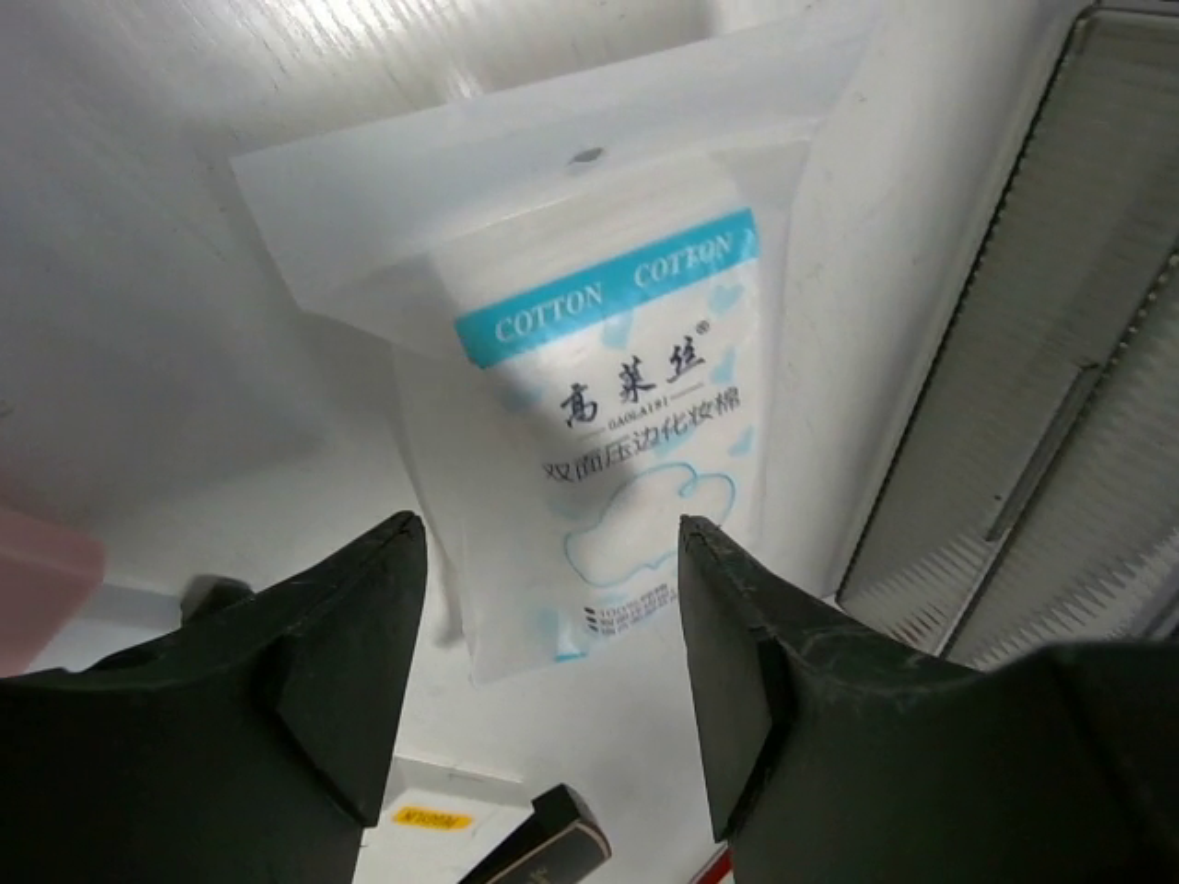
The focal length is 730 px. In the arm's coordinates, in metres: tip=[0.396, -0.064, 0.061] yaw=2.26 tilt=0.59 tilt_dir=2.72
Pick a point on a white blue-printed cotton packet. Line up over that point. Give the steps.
White blue-printed cotton packet: at (608, 413)
Where the gripper would land: (523, 497)
Error right in the image ≈ 0.016 m
Error up in the image ≈ 0.021 m
Image right, in the arm's axes = (cos(yaw), sin(yaw)) = (cos(2.26), sin(2.26)) = (-0.636, 0.772)
Image up, in the arm's axes = (-sin(yaw), cos(yaw)) = (-0.772, -0.636)
Move = error right × image right + error up × image up = 0.016 × (-0.636, 0.772) + 0.021 × (-0.772, -0.636) = (-0.026, -0.001) m
New position = tip + move = (0.396, -0.064) + (-0.026, -0.001) = (0.370, -0.065) m
Length of the move = √((-0.026)² + (-0.001)²) = 0.026 m
Lined up before the move (within 0.02 m)? 0.026 ≥ 0.02, so no
